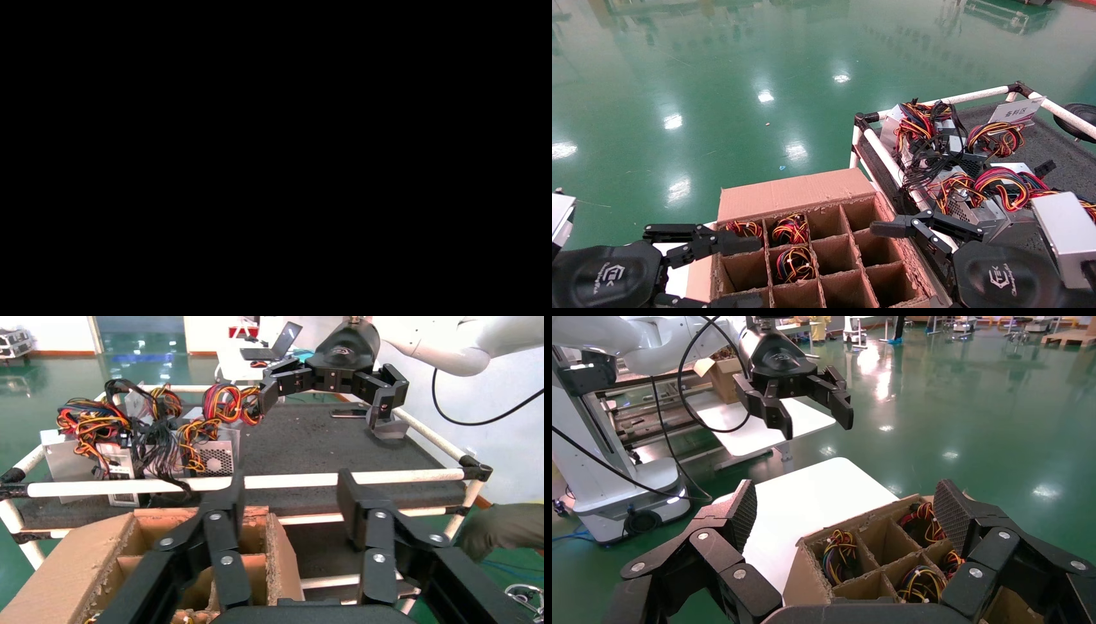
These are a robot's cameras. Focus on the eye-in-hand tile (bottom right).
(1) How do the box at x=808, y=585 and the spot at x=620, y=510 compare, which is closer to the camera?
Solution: box at x=808, y=585
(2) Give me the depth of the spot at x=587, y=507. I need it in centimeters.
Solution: 151.4
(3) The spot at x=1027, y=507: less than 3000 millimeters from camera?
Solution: Yes
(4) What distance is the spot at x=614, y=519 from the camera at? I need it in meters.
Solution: 1.656
